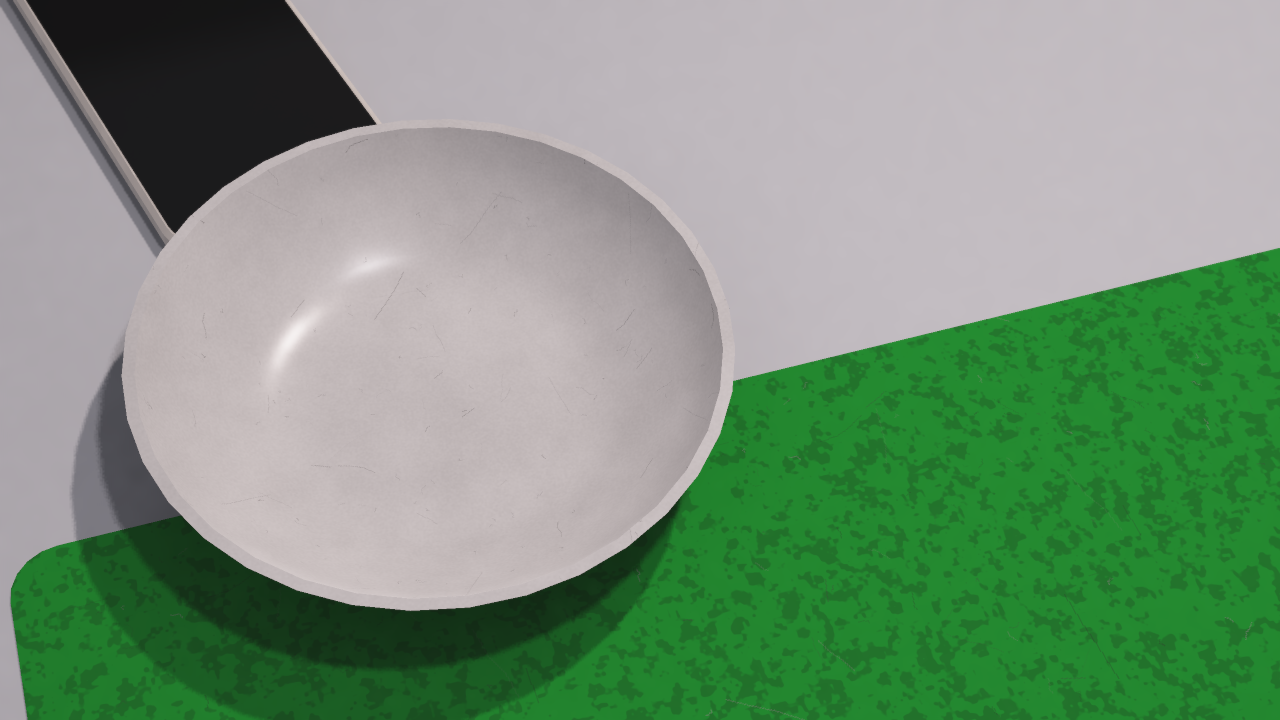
- Need depth of the bowl at (428, 364) from the camera.
- 47.6 centimetres
- I'd like the distance from the camera to the spot at (478, 296).
- 49.0 centimetres
- The bowl at (428, 364) and the spot at (478, 296): distance?
- 2.6 centimetres
- At what distance from the camera does the spot at (299, 119) appear?
- 52.0 centimetres
- Has the spot at (105, 176) got more than 100 centimetres of space between it and the camera? Answer yes or no.
- no
